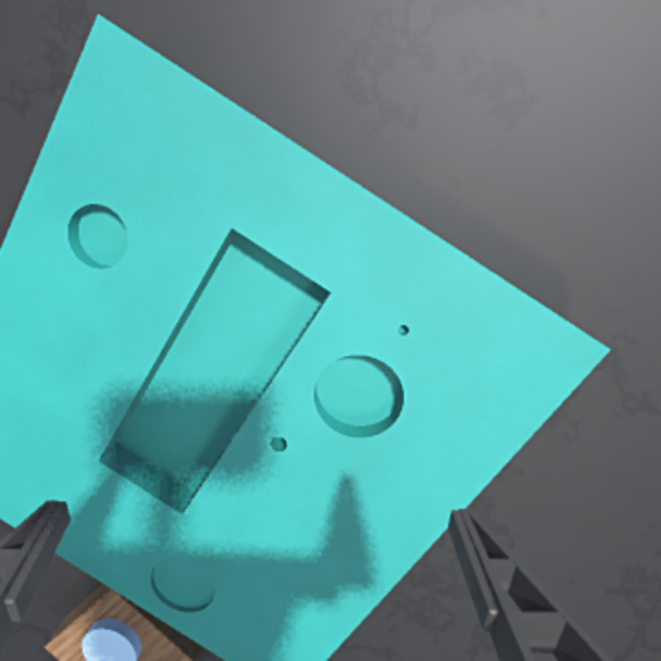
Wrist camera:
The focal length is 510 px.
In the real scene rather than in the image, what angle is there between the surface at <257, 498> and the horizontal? Around 0°.
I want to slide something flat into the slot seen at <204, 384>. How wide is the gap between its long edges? Around 4 cm.
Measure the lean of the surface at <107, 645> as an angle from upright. Around 90°.
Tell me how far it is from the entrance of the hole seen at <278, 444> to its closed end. Around 1 cm.
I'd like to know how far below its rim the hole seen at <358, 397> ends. Around 1 cm.
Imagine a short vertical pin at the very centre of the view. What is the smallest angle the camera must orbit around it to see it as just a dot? Around 16°.
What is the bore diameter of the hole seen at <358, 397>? Around 3 cm.
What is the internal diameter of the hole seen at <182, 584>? Around 3 cm.
